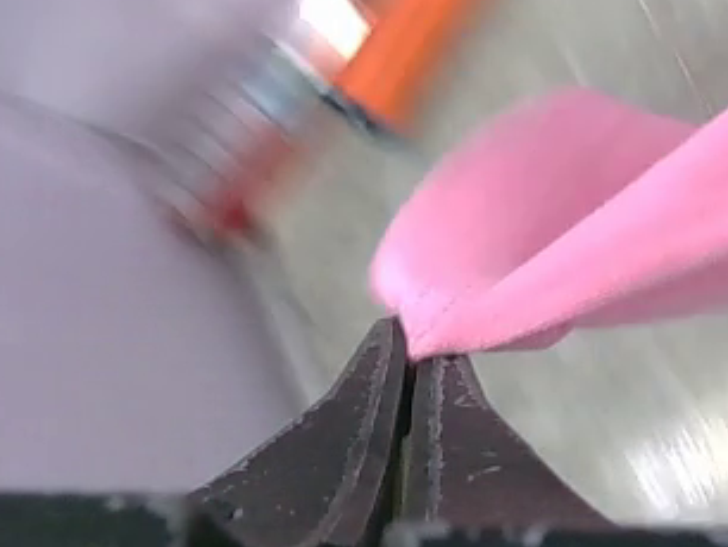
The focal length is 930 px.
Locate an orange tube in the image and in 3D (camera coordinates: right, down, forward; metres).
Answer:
[415,27], at (0.031, -0.147, 0.549)

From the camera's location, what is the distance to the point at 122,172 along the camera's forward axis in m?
0.617

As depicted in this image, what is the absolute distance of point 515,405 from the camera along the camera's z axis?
52.1 cm

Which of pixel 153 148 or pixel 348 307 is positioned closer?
pixel 348 307

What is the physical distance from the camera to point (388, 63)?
549 millimetres

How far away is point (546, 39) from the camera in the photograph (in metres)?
0.544

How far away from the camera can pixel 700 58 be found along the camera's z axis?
49.7 centimetres

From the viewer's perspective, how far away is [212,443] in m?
0.528

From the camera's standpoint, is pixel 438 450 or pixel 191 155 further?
pixel 191 155

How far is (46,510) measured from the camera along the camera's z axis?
0.036m

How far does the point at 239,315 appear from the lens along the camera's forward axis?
2.047 ft

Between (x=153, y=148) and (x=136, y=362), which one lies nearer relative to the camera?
(x=136, y=362)

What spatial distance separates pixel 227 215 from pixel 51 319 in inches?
6.73

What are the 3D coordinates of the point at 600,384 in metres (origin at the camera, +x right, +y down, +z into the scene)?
(0.128, 0.060, 0.497)

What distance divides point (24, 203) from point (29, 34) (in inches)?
3.95

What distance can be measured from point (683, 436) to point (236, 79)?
34.8cm

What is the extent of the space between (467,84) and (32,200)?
0.258 m

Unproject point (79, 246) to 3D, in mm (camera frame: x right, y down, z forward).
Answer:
(-157, -16, 535)
